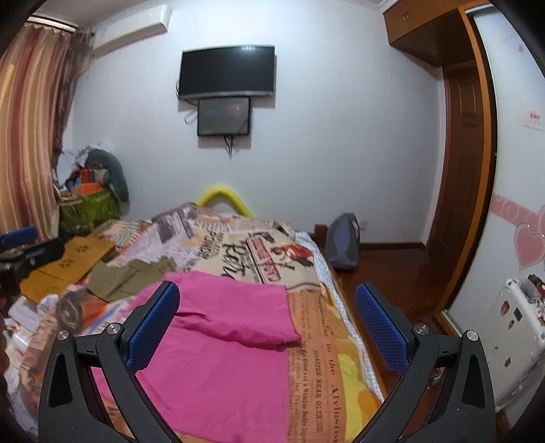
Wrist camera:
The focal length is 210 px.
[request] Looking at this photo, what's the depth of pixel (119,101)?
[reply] 131 centimetres
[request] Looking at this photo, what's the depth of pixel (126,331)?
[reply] 6 centimetres
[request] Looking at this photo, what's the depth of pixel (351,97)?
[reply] 140 centimetres
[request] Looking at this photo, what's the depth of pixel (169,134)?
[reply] 148 centimetres
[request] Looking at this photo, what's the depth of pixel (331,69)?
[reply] 130 centimetres
